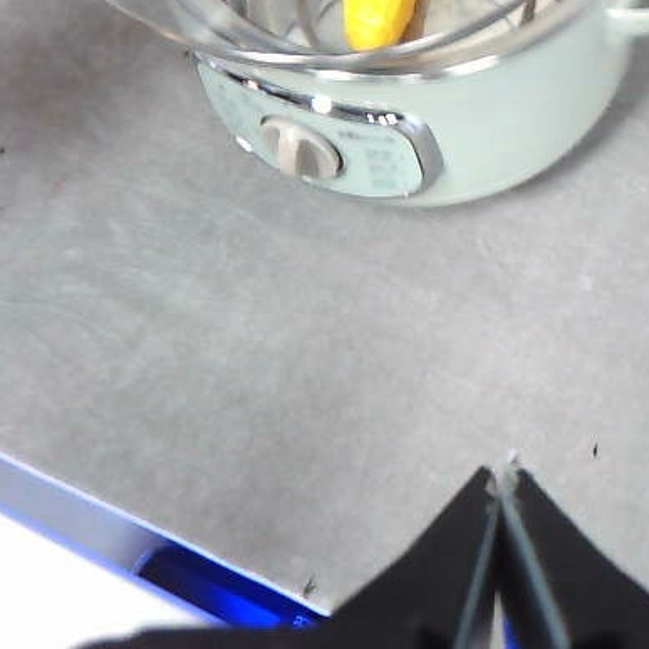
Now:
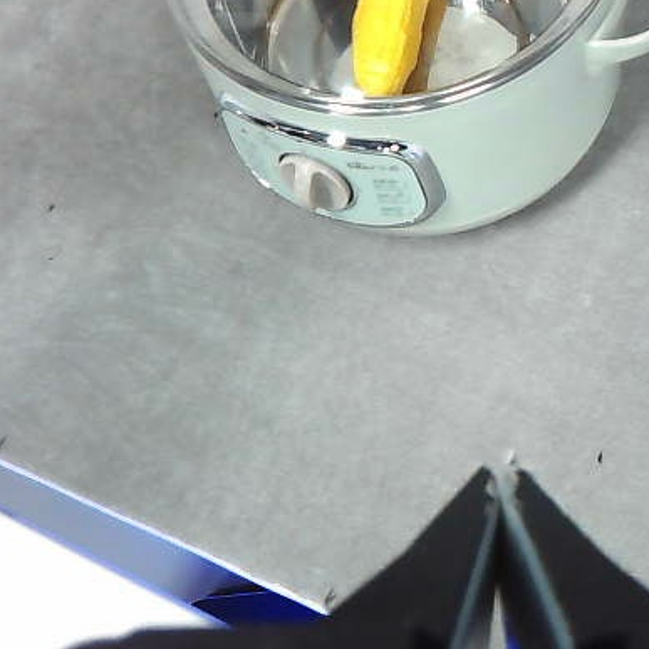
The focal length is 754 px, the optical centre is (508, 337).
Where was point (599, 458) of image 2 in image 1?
[594, 451]
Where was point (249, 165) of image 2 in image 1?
[226, 123]
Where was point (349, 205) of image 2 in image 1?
[338, 175]
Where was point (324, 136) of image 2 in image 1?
[310, 99]
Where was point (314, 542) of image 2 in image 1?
[293, 530]
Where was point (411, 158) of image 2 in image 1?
[409, 129]
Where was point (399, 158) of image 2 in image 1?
[396, 129]
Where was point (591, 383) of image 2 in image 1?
[588, 371]
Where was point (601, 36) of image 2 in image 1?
[626, 4]
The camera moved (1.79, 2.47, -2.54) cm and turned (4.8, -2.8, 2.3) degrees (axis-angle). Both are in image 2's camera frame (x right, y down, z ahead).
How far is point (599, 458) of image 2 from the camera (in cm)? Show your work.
In image 1: (594, 451)
Lens distortion: small
Without the rotation = (594, 451) rotated by (-4.8, 2.8, -2.3) degrees = (639, 513)
Shift in y = 513 - 458 = 55 px
Pixels from centre = 513 - 337 = 176 px
Depth = (focal length * move down - pixels from centre * move ahead) / shift = (754 * 2.47 - 176 * (-2.54)) / 55 = (1862.38 - (-447.04)) / 55 = 2309.42 / 55 = 42.0 cm
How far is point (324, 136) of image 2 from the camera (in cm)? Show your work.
In image 1: (310, 99)
Lens distortion: small
Without the rotation = (310, 99) rotated by (-4.8, 2.8, -2.3) degrees = (345, 176)
Shift in y = 176 - 136 = 40 px
Pixels from centre = 176 - 337 = -161 px
Depth = (focal length * move down - pixels from centre * move ahead) / shift = (754 * 2.47 - (-161) * (-2.54)) / 40 = (1862.38 - 408.94) / 40 = 1453.44 / 40 = 36.3 cm
